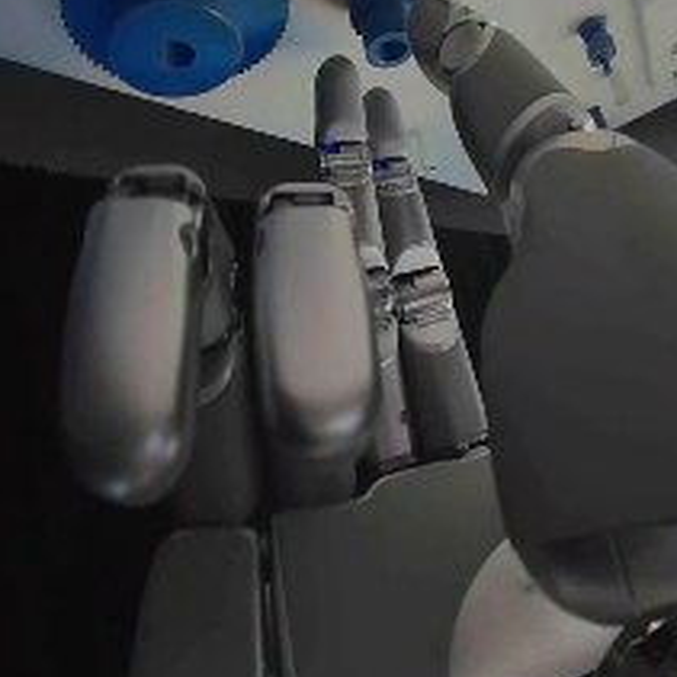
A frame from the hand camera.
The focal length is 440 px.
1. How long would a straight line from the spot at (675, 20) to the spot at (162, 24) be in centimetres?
Measured point to point, the spot at (675, 20) and the spot at (162, 24) are 20.3cm apart.
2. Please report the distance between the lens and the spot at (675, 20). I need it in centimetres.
Along the camera's viewing axis, the spot at (675, 20) is 12.7cm out.
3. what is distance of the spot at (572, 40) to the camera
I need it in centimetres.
The camera is separated from the spot at (572, 40) by 15.4cm.
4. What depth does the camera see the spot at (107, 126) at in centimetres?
The spot at (107, 126) sits 17.9cm from the camera.
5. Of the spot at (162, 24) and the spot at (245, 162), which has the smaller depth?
Measured from the camera, the closer of the spot at (162, 24) and the spot at (245, 162) is the spot at (162, 24).
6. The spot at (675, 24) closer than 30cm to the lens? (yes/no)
Yes.
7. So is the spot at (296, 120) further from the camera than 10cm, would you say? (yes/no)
Yes.
